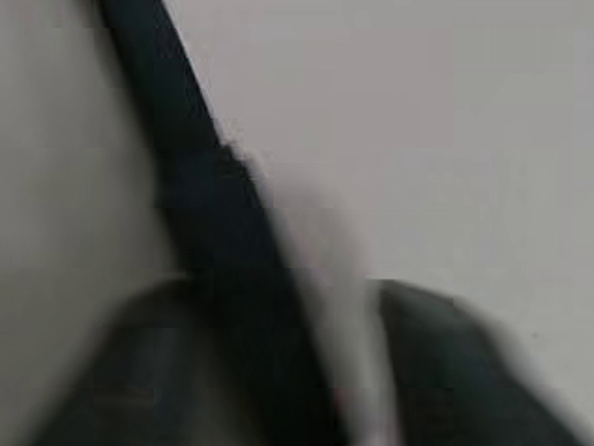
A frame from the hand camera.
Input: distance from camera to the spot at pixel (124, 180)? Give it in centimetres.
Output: 9.7 cm
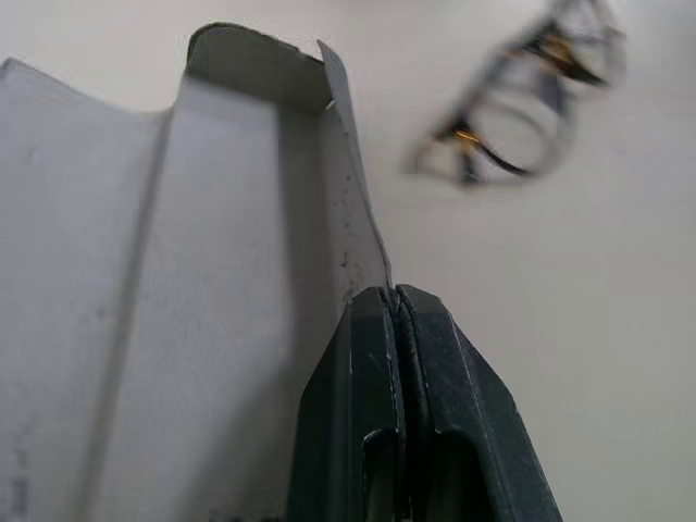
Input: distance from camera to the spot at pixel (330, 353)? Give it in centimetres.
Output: 7.1 cm
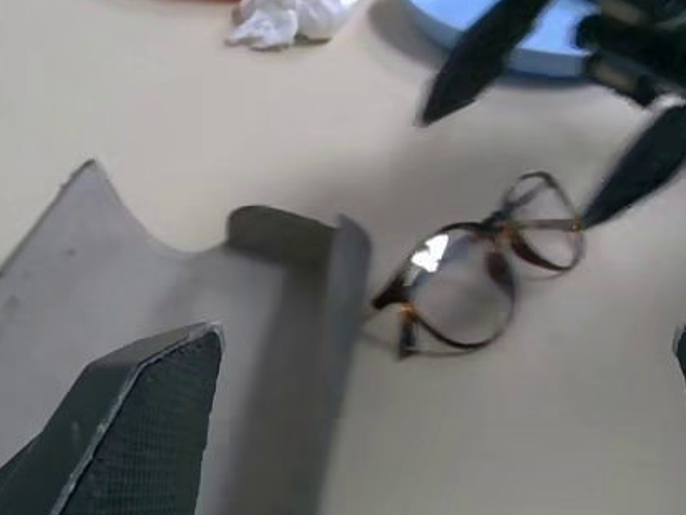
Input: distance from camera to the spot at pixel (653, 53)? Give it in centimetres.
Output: 23.8 cm
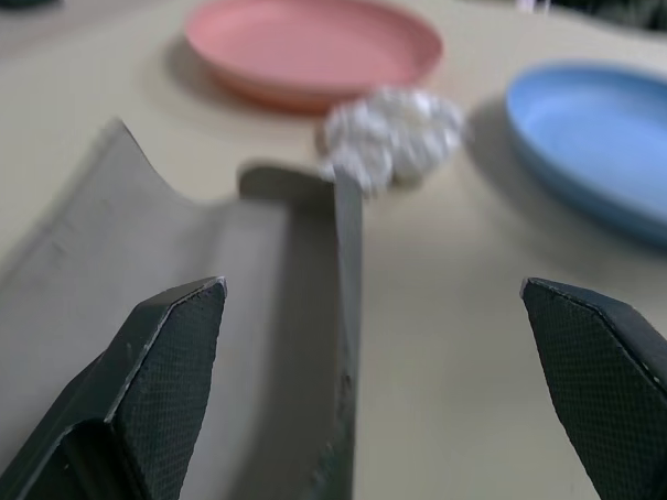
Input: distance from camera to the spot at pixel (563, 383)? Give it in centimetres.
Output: 8.3 cm
